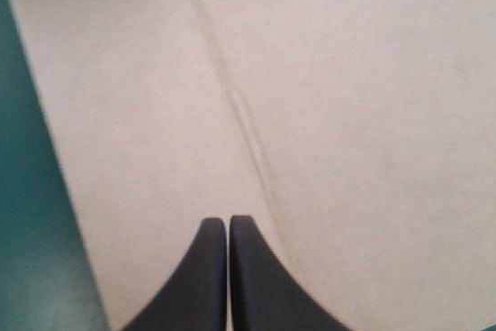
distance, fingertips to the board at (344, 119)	16.9 centimetres
